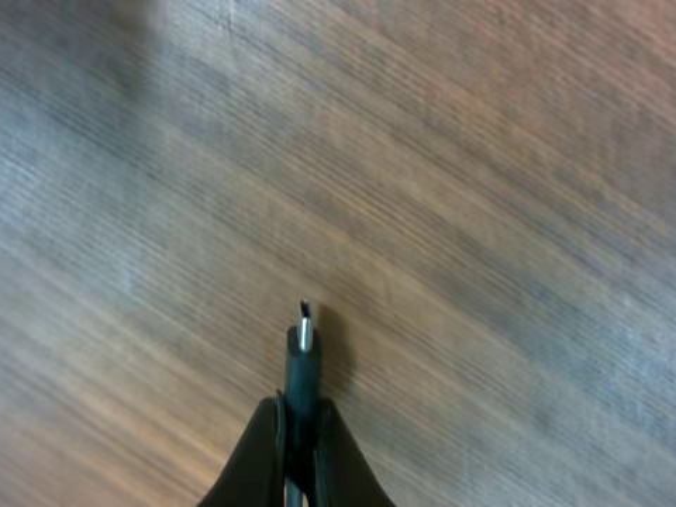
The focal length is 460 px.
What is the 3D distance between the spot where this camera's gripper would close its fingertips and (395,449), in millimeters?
25

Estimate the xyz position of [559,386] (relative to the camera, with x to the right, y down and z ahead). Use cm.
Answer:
(4.4, 2.7, 9.6)

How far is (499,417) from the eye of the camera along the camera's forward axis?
9.9 cm

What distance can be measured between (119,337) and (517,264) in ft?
0.288

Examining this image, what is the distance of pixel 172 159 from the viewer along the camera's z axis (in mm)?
89

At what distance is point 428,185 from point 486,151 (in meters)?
0.011

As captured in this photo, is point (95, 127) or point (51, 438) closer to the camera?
point (95, 127)

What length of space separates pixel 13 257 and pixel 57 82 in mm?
42

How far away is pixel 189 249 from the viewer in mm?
95

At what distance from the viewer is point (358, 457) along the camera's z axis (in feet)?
0.225

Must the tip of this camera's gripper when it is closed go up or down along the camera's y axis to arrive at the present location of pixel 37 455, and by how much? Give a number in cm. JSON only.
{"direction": "down", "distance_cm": 2.0}

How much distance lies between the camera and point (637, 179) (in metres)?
0.083

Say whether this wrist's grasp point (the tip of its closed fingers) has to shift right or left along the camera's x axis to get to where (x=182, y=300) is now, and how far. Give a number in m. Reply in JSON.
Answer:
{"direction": "left", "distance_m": 0.026}

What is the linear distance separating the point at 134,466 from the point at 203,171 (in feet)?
0.263

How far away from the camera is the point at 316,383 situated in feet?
0.293

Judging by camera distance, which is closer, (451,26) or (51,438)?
(451,26)

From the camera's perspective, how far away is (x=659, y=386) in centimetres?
9.4

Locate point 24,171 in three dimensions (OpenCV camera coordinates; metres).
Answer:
(-0.068, -0.018, 0.093)

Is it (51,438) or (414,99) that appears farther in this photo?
(51,438)

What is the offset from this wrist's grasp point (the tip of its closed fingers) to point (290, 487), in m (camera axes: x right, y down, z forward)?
(-0.001, 0.008, -0.011)

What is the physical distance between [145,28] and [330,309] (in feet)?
0.213

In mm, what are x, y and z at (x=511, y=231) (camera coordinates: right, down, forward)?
(32, -4, 88)

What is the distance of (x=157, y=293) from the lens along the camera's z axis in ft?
0.323

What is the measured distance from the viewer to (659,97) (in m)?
0.079

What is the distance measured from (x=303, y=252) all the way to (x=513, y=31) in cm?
5.3
